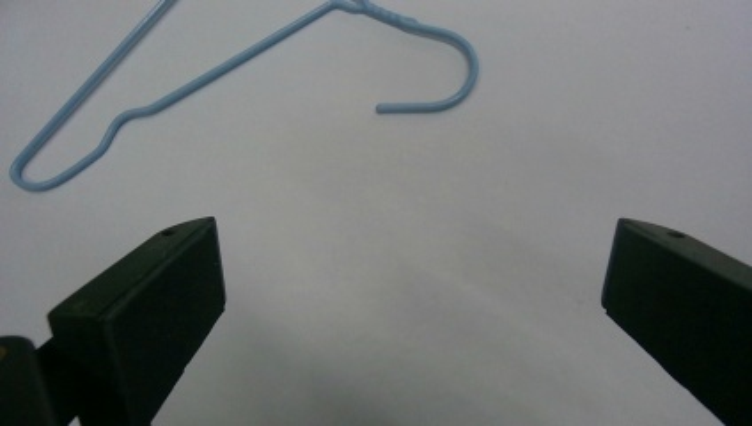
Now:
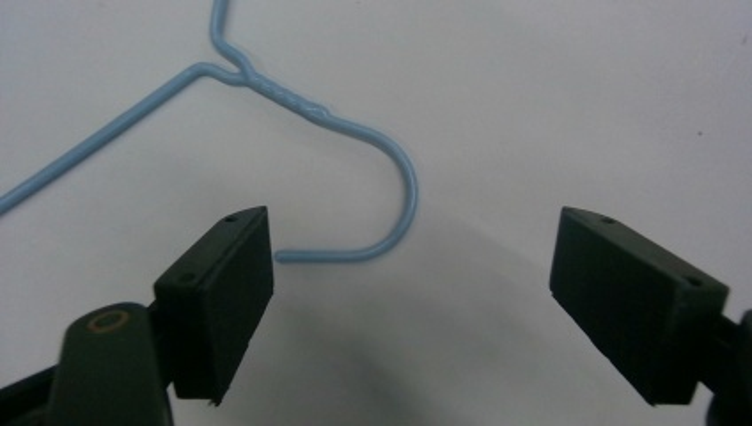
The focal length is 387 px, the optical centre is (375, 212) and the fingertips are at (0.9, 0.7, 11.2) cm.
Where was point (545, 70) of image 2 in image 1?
out of view
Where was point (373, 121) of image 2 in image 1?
[448, 28]
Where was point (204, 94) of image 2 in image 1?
[333, 20]
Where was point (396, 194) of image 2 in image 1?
[463, 69]
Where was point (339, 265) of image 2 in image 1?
[422, 115]
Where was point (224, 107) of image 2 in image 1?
[347, 25]
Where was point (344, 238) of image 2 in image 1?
[426, 96]
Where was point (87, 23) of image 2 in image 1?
out of view
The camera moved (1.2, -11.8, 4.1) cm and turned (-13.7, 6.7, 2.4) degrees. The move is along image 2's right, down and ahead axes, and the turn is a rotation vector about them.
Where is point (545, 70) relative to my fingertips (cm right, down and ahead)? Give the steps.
In image 1: out of view, so can't triangulate
Estimated depth ≈ 14.6 cm
Right of the camera = (x − centre x) × depth ÷ focal length = (545 − 375) × 14.6 ÷ 387 = 6.4 cm
Down from the camera = (y − centre y) × depth ÷ focal length = (70 − 212) × 14.6 ÷ 387 = -5.4 cm
From the fingertips = (right, down, depth) − fingertips = (6.4, -5.4, 14.6) − (0.9, 0.7, 11.2) = (5.5, -6.1, 3.4) cm
Would closing now pinch that exact spot? no
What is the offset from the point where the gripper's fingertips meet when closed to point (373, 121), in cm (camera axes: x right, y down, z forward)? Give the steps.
In image 1: (448, 28)
Lens distortion: small
Corrected for the turn = (448, 28) rotated by (13.7, -6.7, -2.4) degrees = (399, -101)
Disparity in y = -101 − 121 = -222 px
Pixels from centre = -101 − 212 = -313 px
Depth = (focal length × move down − pixels from centre × move ahead) ÷ disparity = (387 × (-11.8) − (-313) × 4.1) ÷ (-222) = (-4566.6 − (-1283.3)) ÷ (-222) = -3283.3 ÷ (-222) = 14.8 cm
Right of the camera = (x − centre x) × depth ÷ focal length = (373 − 375) × 14.8 ÷ 387 = -0.1 cm
Down from the camera = (y − centre y) × depth ÷ focal length = (121 − 212) × 14.8 ÷ 387 = -3.5 cm
From the fingertips = (right, down, depth) − fingertips = (-0.1, -3.5, 14.8) − (0.9, 0.7, 11.2) = (-1.0, -4.2, 3.6) cm
Would closing now pinch that exact spot? no
